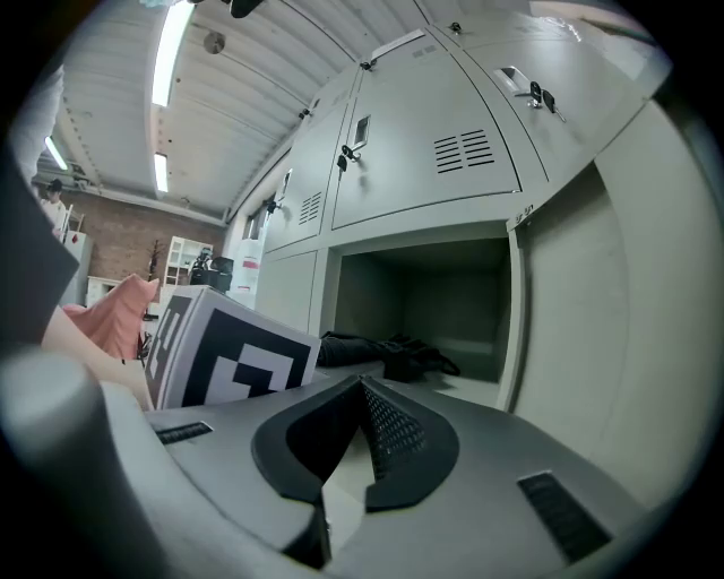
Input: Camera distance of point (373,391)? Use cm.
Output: The depth is 8.7 centimetres.
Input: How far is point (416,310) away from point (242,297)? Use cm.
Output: Straight line: 140.5 centimetres.
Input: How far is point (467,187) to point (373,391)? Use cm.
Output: Around 20.2 centimetres, point to point.
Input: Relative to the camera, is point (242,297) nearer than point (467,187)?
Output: no
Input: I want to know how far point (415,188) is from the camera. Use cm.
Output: It's roughly 18.4 centimetres from the lens.
